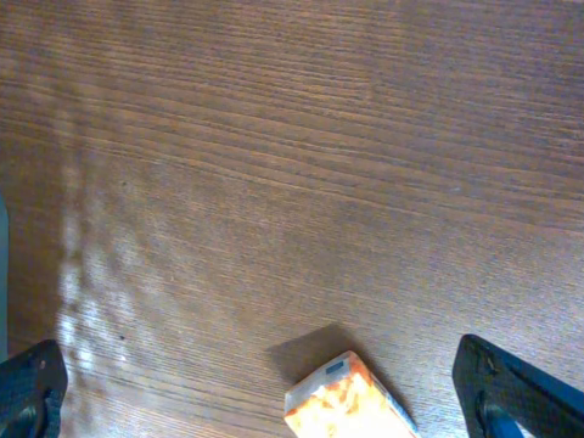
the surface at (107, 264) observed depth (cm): 24.8
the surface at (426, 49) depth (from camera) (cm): 19.4
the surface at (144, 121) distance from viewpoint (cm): 22.2
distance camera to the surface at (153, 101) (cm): 21.8
